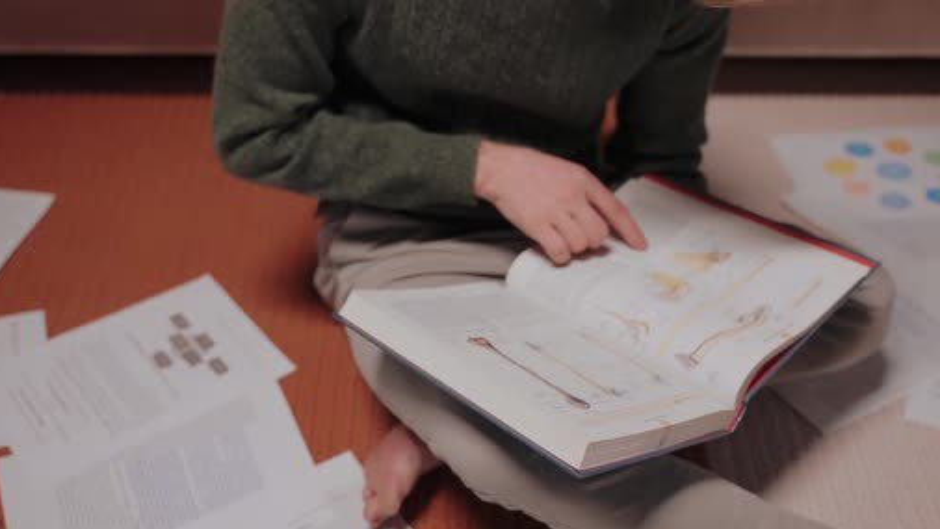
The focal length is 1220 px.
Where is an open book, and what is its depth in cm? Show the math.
Position in the image: (621, 331)
Opposite edges: (346, 323), (874, 268)
Apparent size = √((874 - 346)² + (323 - 268)²) = 531 px
Real size ≈ 40.2 cm
Distance from the camera = focal length · real size / apparent size = 1220 · 40.2 / 531 = 92.4 cm
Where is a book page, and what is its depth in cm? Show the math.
Position in the image: (526, 364)
Opposite edges: (348, 301), (719, 409)
Apparent size = √((719 - 348)² + (409 - 301)²) = 386 px
Real size ≈ 27.8 cm
Distance from the camera = focal length · real size / apparent size = 1220 · 27.8 / 386 = 87.9 cm
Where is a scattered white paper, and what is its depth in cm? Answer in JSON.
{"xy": [129, 370], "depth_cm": 120.6}
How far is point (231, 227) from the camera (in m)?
1.408
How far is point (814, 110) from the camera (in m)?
1.626
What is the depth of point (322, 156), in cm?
101.6
